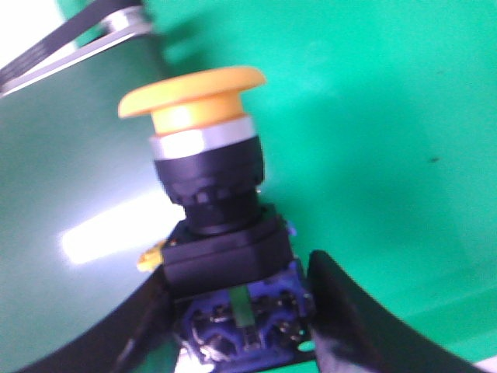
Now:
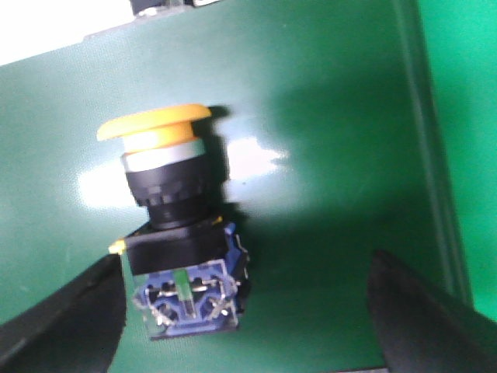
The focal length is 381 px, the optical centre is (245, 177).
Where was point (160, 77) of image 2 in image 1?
out of view
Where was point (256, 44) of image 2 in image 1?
[38, 118]
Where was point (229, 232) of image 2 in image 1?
moved
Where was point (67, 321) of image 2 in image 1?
on the gripper
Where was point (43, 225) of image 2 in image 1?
out of view
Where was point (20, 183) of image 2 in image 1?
out of view
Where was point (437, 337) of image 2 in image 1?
on the gripper
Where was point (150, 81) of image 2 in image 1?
out of view
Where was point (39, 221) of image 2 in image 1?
out of view
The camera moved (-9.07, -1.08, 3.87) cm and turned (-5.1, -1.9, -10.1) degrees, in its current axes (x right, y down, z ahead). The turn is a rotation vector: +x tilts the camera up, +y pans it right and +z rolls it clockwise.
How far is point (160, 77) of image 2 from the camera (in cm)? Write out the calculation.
In image 1: out of view, so can't triangulate
Estimated depth ≈ 15.4 cm
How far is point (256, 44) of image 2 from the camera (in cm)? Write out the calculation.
In image 1: (38, 118)
Lens distortion: small
Without the rotation = (38, 118) rotated by (5.1, 1.9, 10.1) degrees = (66, 49)
Parallax in x = 66 − 256 = -190 px
Pixels from centre = 66 − 245 = -179 px
Depth = (focal length × move right − pixels from centre × move ahead) ÷ parallax = (381 × (-9.07) − (-179) × 3.87) ÷ (-190) = (-3455.67 − (-692.73)) ÷ (-190) = -2762.94 ÷ (-190) = 14.5 cm
